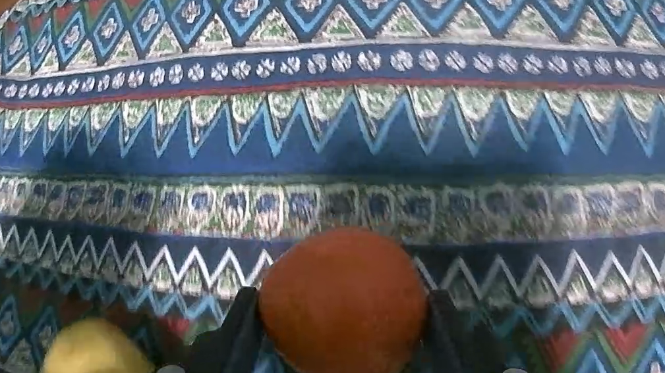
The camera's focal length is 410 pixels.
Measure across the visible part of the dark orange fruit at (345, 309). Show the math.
True size: about 4.3 cm
Endpoints: (275, 345), (417, 274)
Apparent size = sqrt((417 - 275)^2 + (345 - 274)^2) = 159 px
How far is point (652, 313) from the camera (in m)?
0.142
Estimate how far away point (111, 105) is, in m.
0.222
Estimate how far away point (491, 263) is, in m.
0.169
